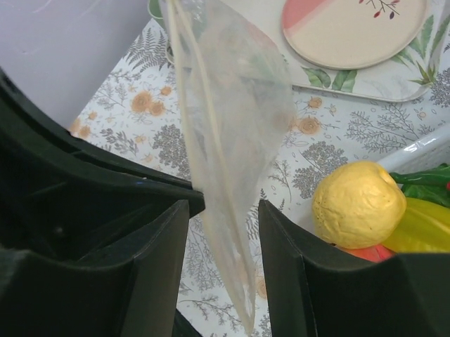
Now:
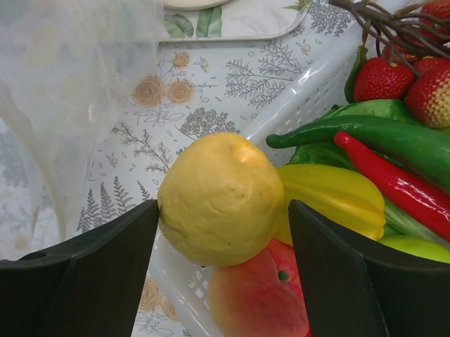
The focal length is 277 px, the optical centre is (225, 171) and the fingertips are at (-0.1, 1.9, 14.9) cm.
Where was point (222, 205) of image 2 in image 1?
[375, 203]
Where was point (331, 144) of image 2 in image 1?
[439, 189]
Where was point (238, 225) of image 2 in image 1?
[381, 218]
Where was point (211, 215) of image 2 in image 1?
[366, 208]
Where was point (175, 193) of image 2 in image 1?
[342, 190]
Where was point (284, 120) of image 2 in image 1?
[403, 165]
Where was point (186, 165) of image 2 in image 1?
[351, 175]
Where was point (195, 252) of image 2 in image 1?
[343, 230]
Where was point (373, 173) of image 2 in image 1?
out of view
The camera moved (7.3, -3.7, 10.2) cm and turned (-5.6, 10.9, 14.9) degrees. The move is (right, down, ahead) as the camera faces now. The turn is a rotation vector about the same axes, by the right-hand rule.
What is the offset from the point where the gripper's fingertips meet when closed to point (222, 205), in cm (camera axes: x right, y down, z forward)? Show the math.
In image 1: (375, 203)
Lens distortion: small
Without the rotation = (375, 203) rotated by (5.6, -10.9, -14.9) degrees = (312, 145)
Shift in x = 312 − 222 = 90 px
Pixels from centre = 312 − 225 = 87 px
Depth = (focal length × move right − pixels from centre × move ahead) / shift = (277 × 7.3 − 87 × 10.2) / 90 = (2022.1 − 887.4) / 90 = 1134.7 / 90 = 12.6 cm
Right of the camera = (x − centre x) × depth / focal length = (222 − 225) × 12.6 / 277 = -0.1 cm
Down from the camera = (y − centre y) × depth / focal length = (205 − 171) × 12.6 / 277 = 1.5 cm
From the fingertips = (right, down, depth) − fingertips = (-0.1, 1.5, 12.6) − (-0.1, 1.9, 14.9) = (0.0, -0.4, -2.3) cm
Would the fingertips close on that exact spot? no
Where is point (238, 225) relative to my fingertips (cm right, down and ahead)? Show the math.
In image 1: (381, 218)
Lens distortion: small
Without the rotation = (381, 218) rotated by (5.6, -10.9, -14.9) degrees = (320, 157)
Shift in x = 320 − 238 = 82 px
Pixels from centre = 320 − 225 = 95 px
Depth = (focal length × move right − pixels from centre × move ahead) / shift = (277 × 7.3 − 95 × 10.2) / 82 = (2022.1 − 969) / 82 = 1053.1 / 82 = 12.8 cm
Right of the camera = (x − centre x) × depth / focal length = (238 − 225) × 12.8 / 277 = 0.6 cm
Down from the camera = (y − centre y) × depth / focal length = (225 − 171) × 12.8 / 277 = 2.5 cm
From the fingertips = (right, down, depth) − fingertips = (0.6, 2.5, 12.8) − (-0.1, 1.9, 14.9) = (0.7, 0.6, -2.1) cm
Would the fingertips close on that exact spot? maybe
